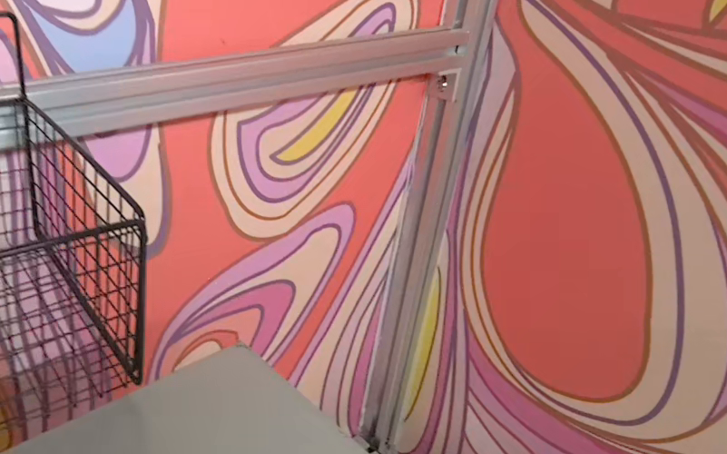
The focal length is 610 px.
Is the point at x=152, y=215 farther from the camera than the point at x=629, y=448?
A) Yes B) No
B)
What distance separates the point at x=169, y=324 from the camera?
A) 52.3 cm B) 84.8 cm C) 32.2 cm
A)
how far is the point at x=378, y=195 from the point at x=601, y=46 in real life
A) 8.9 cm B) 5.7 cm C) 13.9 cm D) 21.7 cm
D)
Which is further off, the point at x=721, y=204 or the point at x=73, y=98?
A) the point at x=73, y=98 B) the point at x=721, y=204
B)
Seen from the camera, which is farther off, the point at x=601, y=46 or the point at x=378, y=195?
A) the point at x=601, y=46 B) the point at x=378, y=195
B)
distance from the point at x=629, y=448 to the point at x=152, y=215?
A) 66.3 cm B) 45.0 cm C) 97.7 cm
B)
